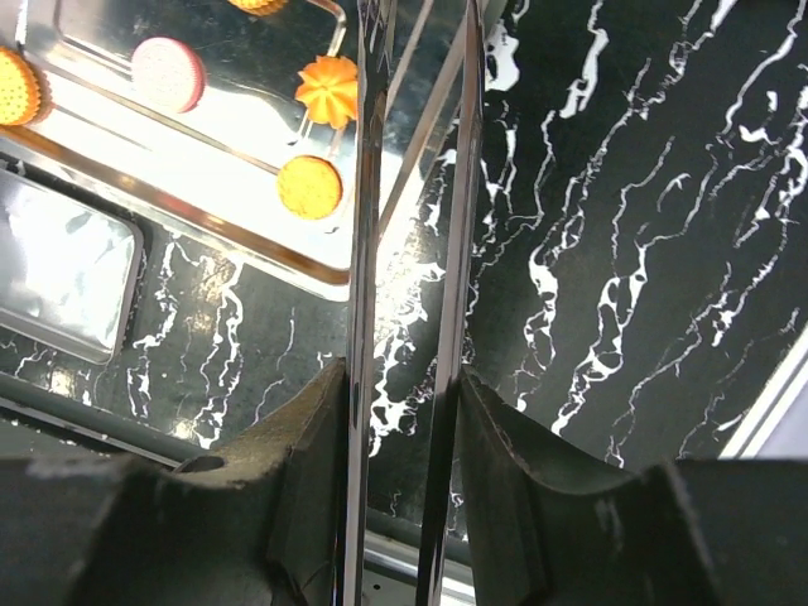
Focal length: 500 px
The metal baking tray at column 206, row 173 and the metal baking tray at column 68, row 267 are 13.6 centimeters apart.
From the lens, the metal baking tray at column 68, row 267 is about 37.0 centimeters away.
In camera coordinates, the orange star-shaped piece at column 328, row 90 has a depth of 30.2 centimeters.
